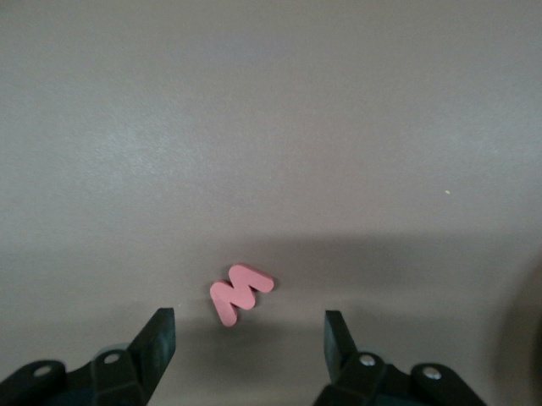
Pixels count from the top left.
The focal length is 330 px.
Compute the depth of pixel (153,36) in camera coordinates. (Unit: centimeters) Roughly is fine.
19 centimetres.
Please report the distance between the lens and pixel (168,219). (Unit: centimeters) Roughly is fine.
19 centimetres, roughly.
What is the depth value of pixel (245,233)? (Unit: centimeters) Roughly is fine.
Maybe 19 centimetres.
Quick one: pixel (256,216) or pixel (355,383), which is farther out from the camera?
I'd go with pixel (256,216).
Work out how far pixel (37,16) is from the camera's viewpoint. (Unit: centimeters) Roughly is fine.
About 19 centimetres from the camera.
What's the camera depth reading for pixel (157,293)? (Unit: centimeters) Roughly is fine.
Estimated at 19 centimetres.
